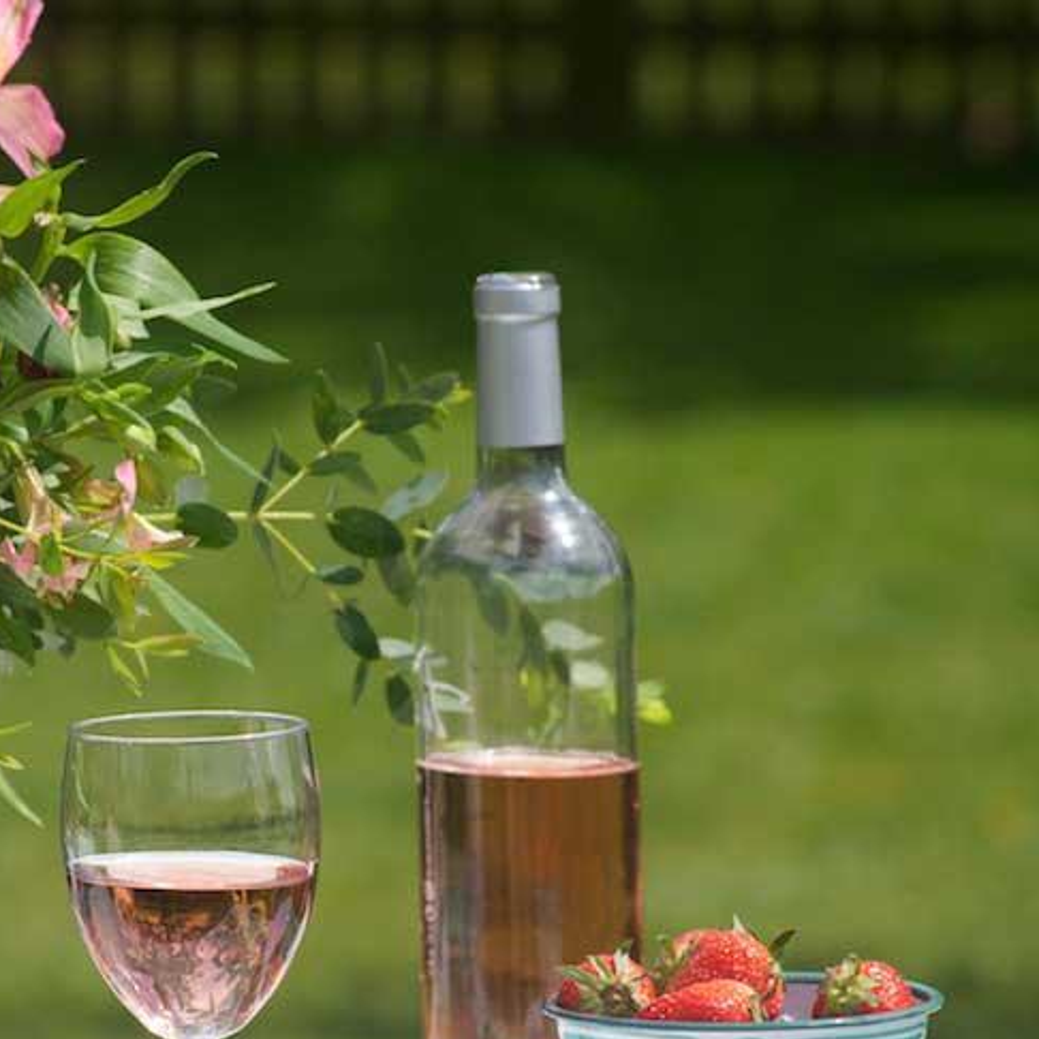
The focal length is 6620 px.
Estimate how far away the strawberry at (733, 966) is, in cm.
209.4
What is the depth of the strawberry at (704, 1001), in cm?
207.7
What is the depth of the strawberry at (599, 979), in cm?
209.3
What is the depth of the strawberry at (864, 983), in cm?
208.3
